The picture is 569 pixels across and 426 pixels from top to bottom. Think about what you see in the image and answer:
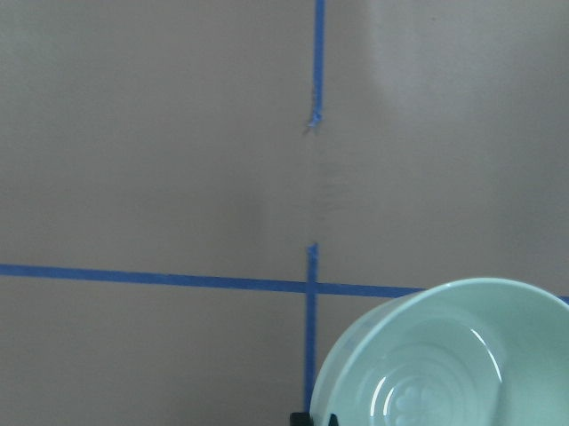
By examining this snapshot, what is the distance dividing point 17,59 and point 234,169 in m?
0.241

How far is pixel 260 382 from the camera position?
1.181ft

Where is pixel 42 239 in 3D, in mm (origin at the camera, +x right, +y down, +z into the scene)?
(-220, 22, 374)

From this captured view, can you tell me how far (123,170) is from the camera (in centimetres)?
38.8

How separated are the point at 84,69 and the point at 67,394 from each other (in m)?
0.301

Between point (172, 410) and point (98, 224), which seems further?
point (98, 224)

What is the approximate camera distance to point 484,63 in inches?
16.65

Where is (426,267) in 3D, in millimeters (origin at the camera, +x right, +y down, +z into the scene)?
(131, 48, 384)

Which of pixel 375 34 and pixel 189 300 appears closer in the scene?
pixel 189 300

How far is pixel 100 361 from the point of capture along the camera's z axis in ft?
1.174

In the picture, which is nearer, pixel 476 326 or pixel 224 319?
pixel 476 326

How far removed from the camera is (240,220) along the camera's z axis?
384 millimetres

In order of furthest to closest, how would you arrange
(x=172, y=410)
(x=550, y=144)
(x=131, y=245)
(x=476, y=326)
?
(x=550, y=144), (x=131, y=245), (x=172, y=410), (x=476, y=326)

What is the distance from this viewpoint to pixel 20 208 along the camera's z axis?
1.242 feet

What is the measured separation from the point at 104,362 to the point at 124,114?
228mm

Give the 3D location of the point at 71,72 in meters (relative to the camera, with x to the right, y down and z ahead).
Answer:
(-0.209, -0.140, 0.403)

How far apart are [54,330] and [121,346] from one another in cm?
6.0

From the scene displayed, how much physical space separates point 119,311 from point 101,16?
292 mm

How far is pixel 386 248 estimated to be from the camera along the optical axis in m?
0.385

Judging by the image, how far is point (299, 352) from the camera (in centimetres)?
36.5

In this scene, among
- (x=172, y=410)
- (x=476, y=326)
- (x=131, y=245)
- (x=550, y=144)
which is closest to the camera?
(x=476, y=326)

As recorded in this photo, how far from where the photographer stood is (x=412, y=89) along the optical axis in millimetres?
414

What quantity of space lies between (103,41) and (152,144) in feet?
0.394
